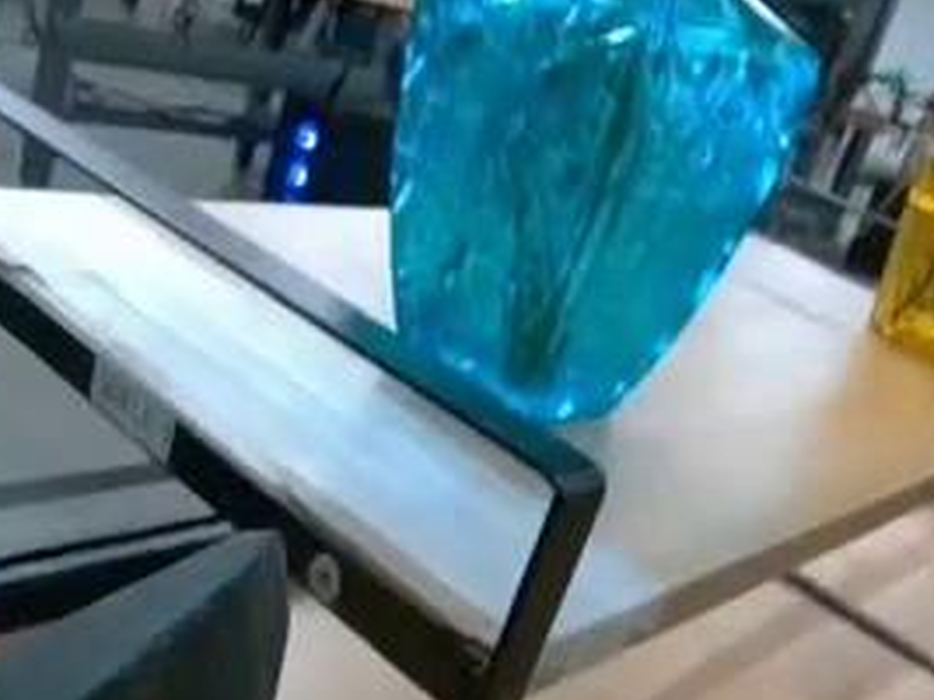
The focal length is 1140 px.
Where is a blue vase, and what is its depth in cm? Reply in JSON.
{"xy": [610, 82], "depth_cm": 21.8}
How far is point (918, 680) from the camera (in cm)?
49.7
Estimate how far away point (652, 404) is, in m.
0.28
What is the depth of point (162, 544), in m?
0.39
